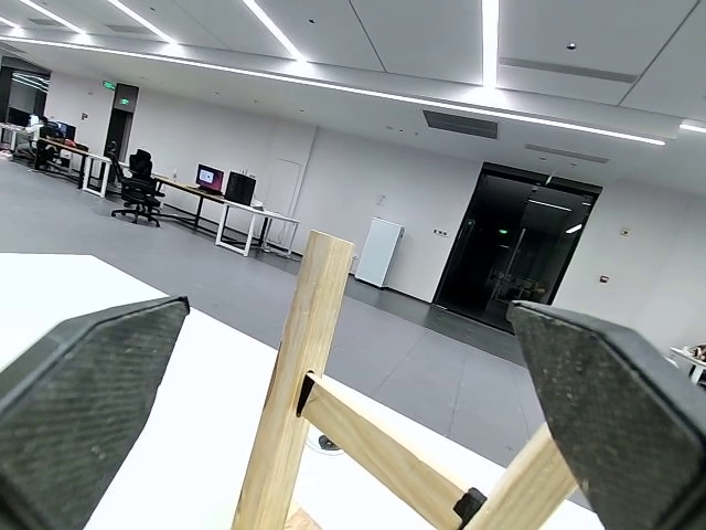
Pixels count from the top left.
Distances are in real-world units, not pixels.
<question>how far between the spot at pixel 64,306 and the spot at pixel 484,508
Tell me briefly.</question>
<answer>Best guess: 60.3 cm.</answer>
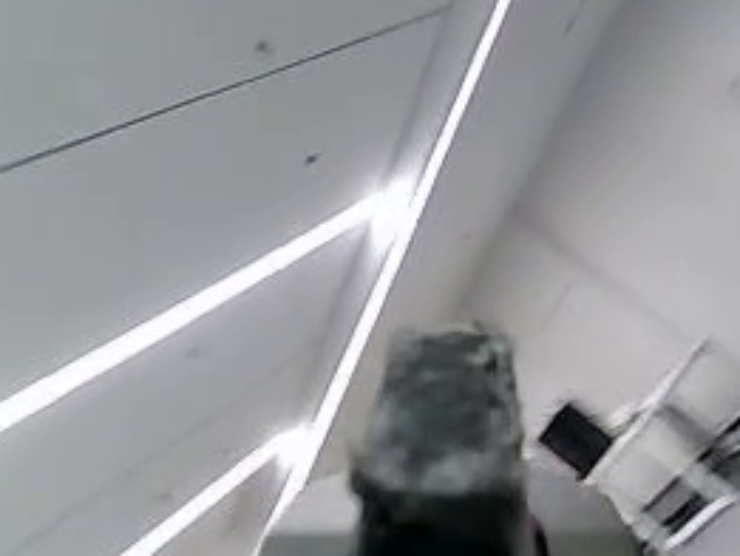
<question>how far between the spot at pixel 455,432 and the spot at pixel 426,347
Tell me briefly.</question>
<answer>Best guess: 1.6 cm.</answer>
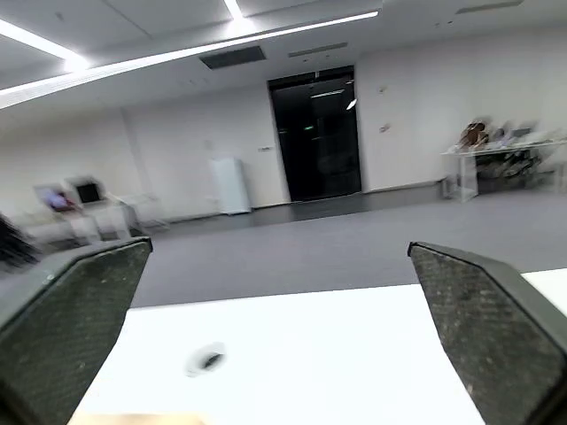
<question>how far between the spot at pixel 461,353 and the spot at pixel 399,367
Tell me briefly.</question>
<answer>Best guess: 22.2 cm.</answer>
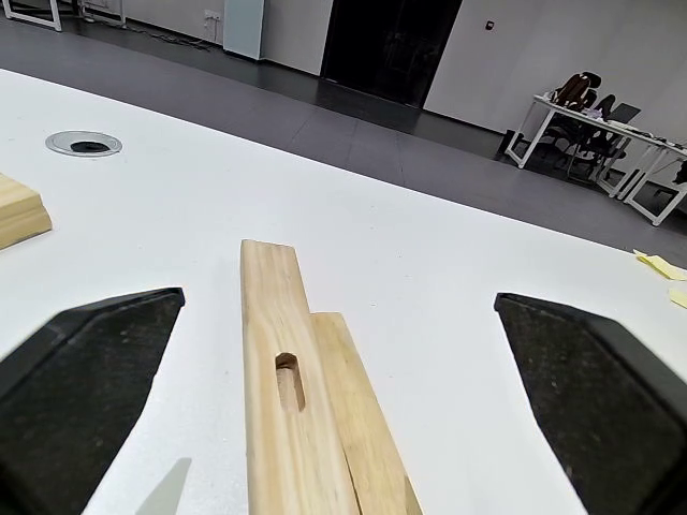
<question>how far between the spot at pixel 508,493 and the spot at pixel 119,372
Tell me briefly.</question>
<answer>Best guess: 17.4 cm.</answer>
